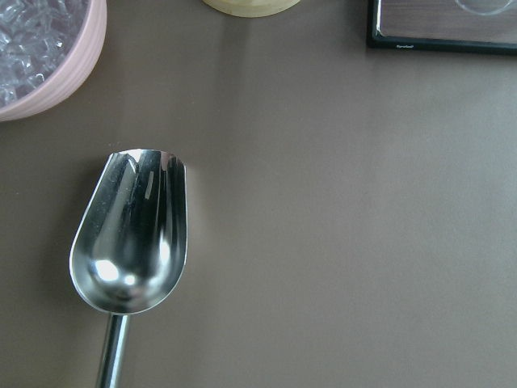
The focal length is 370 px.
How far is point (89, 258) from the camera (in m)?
0.328
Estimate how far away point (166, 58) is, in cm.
36.6
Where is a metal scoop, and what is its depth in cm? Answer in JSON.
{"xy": [128, 254], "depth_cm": 33.7}
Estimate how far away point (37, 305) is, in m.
0.358
